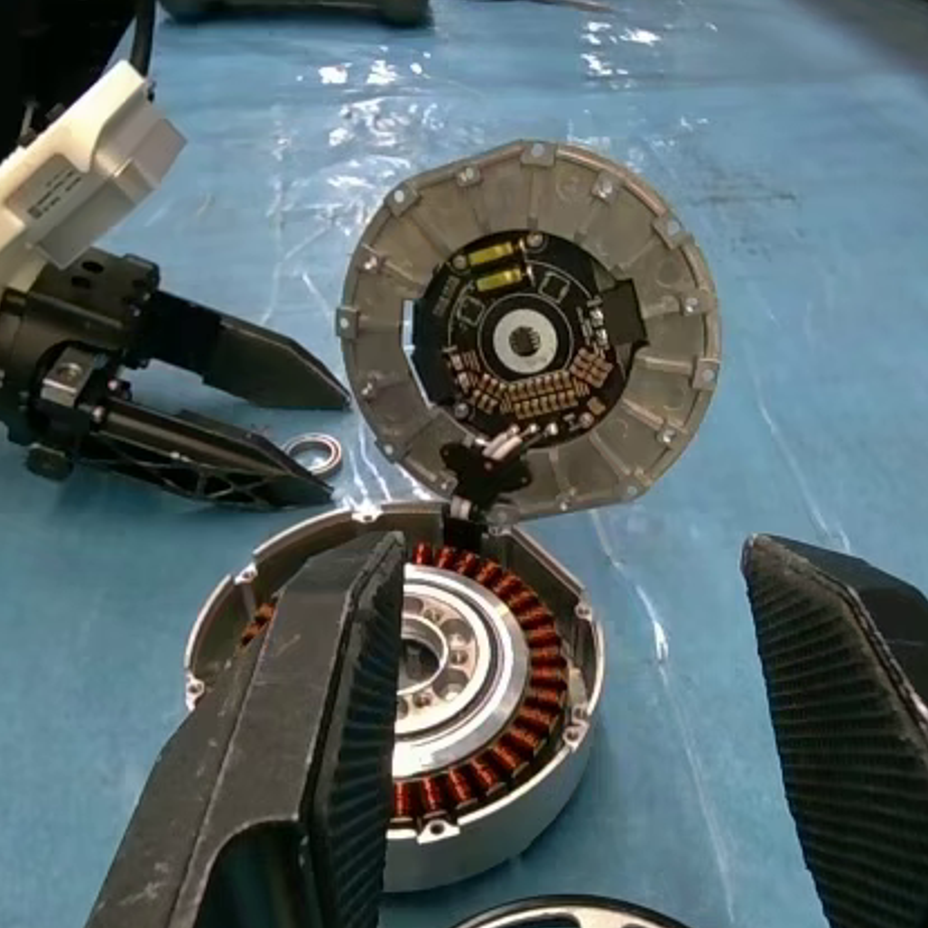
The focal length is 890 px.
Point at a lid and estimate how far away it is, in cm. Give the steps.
Position in the image: (532, 332)
Edges: (349, 373), (711, 288)
Span in the image = √((711 - 349)² + (373 - 288)²) = 372 px
Real span ≈ 9.1 cm
Depth = focal length × real span / span in the image = 890 × 9.1 / 372 = 21.8 cm
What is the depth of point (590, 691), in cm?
19.8
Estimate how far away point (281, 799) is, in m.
0.061
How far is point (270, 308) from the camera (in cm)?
36.7
